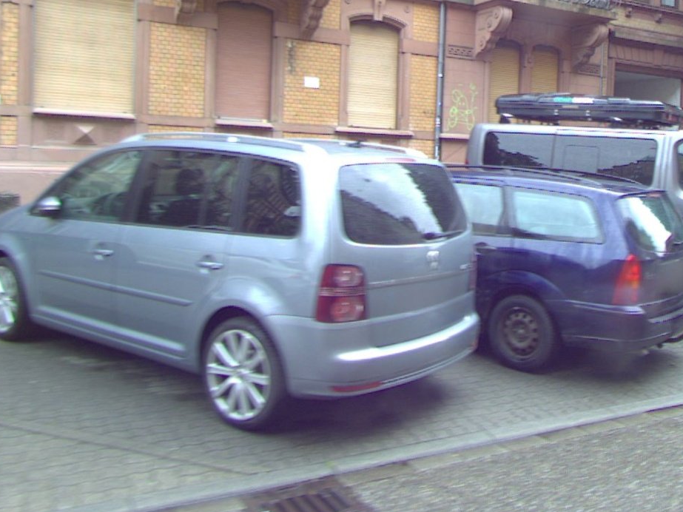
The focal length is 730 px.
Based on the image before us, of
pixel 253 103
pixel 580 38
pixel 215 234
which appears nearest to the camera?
pixel 215 234

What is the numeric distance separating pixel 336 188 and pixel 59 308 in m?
2.59

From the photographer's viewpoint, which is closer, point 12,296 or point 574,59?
point 12,296

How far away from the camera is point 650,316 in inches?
202

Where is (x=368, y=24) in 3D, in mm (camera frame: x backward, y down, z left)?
(-14917, -4648, -565)

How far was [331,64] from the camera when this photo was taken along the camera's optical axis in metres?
14.5

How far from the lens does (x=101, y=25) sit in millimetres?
12935

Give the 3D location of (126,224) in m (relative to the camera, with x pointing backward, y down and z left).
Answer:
(-4.96, -0.21, 1.38)

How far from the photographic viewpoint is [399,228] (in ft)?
15.4

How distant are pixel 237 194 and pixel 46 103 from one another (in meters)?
9.31

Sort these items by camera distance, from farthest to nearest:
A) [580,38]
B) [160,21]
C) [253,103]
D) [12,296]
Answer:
[580,38], [253,103], [160,21], [12,296]

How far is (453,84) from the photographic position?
15.6 m

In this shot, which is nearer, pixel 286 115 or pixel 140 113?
pixel 140 113

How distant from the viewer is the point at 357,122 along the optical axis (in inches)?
593

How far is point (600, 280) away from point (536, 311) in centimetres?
55

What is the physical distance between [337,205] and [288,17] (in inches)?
426

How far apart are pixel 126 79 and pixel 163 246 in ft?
30.8

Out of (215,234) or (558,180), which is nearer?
(215,234)

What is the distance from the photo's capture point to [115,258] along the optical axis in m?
5.01

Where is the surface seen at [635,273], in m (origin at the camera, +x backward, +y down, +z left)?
(-5.14, 0.13, -2.15)

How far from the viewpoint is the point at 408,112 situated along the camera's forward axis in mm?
15318

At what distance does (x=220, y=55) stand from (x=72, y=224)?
911cm

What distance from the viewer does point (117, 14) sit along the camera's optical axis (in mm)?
12975
